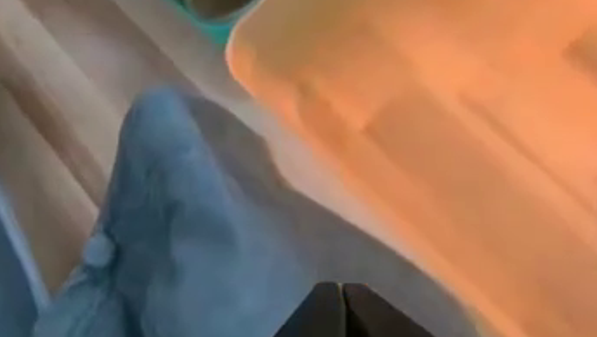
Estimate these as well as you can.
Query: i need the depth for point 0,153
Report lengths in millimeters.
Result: about 337 mm
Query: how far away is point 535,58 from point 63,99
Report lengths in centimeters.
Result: about 25.9 cm
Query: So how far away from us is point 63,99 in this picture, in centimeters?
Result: about 33.5 cm
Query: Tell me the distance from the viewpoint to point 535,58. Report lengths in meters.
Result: about 0.267 m
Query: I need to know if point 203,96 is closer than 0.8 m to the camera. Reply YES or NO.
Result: YES
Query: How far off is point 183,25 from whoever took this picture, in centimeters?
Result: about 32.6 cm
